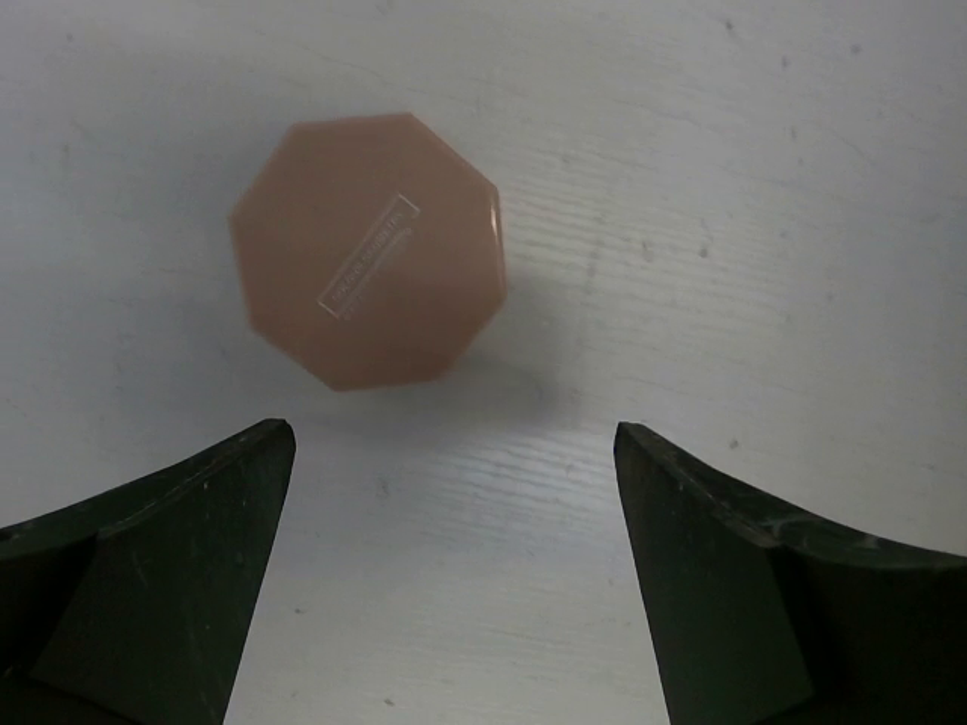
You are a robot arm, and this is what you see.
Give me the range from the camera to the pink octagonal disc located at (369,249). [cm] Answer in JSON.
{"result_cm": 14.0}
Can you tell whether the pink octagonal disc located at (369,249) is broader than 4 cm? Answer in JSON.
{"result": true}
